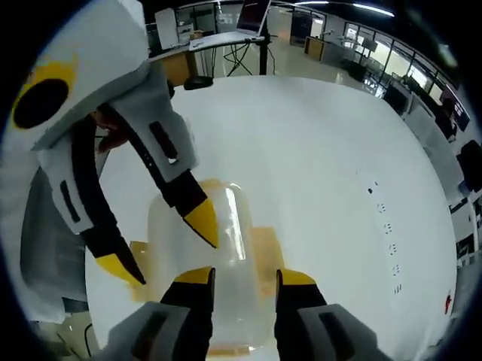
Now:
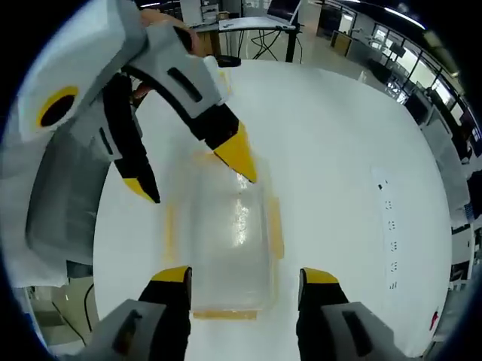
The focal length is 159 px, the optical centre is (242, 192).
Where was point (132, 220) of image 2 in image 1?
hidden
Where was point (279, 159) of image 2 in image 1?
[257, 182]
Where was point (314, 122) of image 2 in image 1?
[292, 135]
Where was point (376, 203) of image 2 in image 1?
[370, 210]
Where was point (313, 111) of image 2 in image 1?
[290, 123]
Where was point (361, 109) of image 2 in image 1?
[341, 112]
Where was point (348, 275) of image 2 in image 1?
[347, 293]
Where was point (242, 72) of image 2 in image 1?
[214, 92]
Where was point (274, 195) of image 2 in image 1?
[255, 223]
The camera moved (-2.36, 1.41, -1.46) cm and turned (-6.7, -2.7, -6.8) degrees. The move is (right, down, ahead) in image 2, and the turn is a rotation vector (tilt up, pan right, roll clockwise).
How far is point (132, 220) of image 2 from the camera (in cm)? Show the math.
In image 1: hidden, so can't triangulate
Depth by eye ~ 22.2 cm
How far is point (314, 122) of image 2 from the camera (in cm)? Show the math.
In image 1: (292, 135)
Lens distortion: too large to triangulate
Depth by eye ~ 28.8 cm
